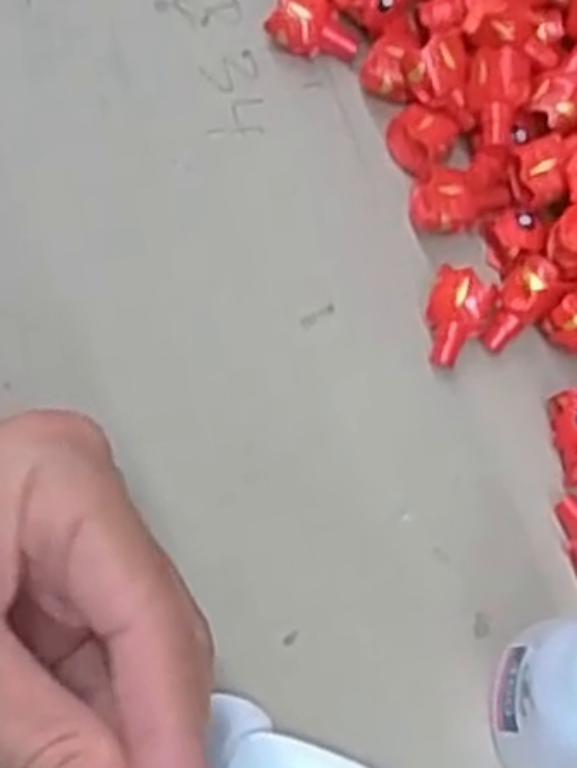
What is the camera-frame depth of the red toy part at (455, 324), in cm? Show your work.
Opposite edges: (472, 268), (435, 367)
True span across the line of sight: about 2.8 cm
Span in pixels = sqrt((472 - 435)^2 + (367 - 268)^2) = 106 px
Focal length: about 1200 px
Depth = focal length * true span / span in pixels = 1200 * 2.8 / 106 = 31.7 cm
